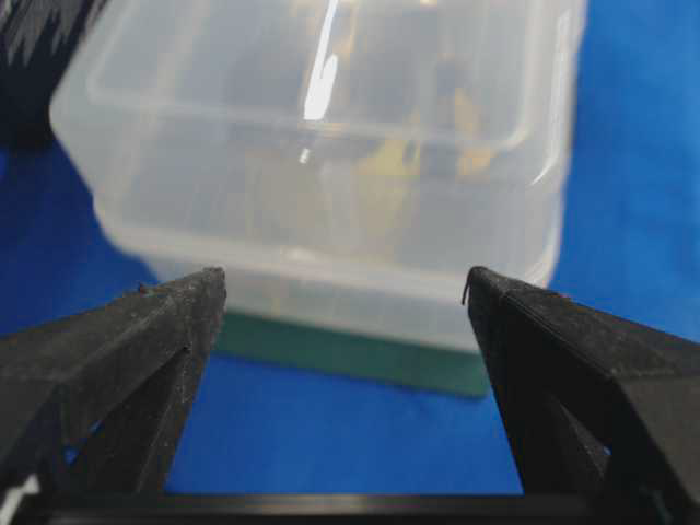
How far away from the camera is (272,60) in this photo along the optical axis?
0.404 meters

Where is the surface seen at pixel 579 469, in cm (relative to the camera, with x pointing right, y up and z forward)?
(4.3, -3.8, 12.3)

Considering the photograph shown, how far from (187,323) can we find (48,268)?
242 millimetres

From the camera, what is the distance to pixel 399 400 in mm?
306

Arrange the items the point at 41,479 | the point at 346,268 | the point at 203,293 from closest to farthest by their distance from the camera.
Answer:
the point at 41,479 → the point at 203,293 → the point at 346,268

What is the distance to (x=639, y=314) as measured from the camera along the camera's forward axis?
1.040 feet

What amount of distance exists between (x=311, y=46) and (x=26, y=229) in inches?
7.45

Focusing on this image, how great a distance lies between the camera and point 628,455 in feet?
0.291

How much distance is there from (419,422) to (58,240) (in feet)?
0.677

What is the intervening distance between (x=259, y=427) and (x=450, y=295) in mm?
109

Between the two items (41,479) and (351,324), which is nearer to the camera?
(41,479)

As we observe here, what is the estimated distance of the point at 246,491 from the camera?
29.2 centimetres

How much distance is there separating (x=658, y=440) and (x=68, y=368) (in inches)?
3.11

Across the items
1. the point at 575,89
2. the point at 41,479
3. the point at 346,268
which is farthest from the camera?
the point at 575,89

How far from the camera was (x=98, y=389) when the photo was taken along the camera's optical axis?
0.102 metres

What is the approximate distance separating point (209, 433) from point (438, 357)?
107mm

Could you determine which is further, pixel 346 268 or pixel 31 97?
pixel 31 97

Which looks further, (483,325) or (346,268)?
(346,268)

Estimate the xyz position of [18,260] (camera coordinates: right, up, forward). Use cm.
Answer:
(-16.3, -0.1, 35.5)

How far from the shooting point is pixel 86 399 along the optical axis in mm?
98

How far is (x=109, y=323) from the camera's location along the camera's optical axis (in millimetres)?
118

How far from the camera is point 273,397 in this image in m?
0.311

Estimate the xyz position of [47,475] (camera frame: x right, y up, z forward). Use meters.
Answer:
(-0.037, -0.028, 0.089)
